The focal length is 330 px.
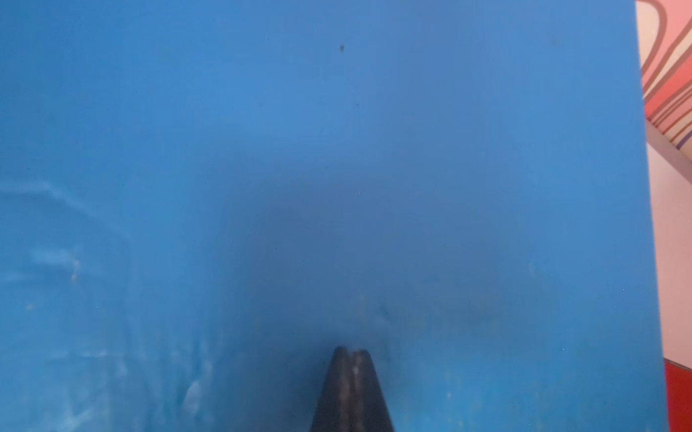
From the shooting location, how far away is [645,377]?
139mm

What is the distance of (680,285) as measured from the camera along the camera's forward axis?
32.8cm

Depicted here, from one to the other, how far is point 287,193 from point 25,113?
63 millimetres

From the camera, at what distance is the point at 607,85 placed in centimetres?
13.5

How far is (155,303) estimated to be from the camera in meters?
0.086

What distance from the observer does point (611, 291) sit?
0.134 metres

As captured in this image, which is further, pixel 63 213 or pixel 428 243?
pixel 428 243

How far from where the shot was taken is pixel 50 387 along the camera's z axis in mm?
81

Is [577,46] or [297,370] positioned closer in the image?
[297,370]

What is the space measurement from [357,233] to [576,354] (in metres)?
0.096

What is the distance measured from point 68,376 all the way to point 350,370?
6.7 cm

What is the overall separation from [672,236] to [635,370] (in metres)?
0.278

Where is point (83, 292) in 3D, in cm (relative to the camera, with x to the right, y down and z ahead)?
(-6.3, 1.7, 8.1)

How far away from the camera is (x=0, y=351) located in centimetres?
7.7

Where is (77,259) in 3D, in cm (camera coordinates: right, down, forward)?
(-6.4, 0.9, 8.0)

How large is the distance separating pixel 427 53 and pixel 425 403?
0.107 metres

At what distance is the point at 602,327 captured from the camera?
13.2 cm

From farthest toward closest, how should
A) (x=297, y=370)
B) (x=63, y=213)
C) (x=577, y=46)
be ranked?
(x=577, y=46) → (x=297, y=370) → (x=63, y=213)

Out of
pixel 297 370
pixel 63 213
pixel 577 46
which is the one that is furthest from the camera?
pixel 577 46

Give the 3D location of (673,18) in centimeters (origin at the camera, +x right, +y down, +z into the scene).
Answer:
(25.5, -14.4, 24.4)

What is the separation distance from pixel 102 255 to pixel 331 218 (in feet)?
0.190

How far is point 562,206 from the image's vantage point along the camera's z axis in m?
0.128
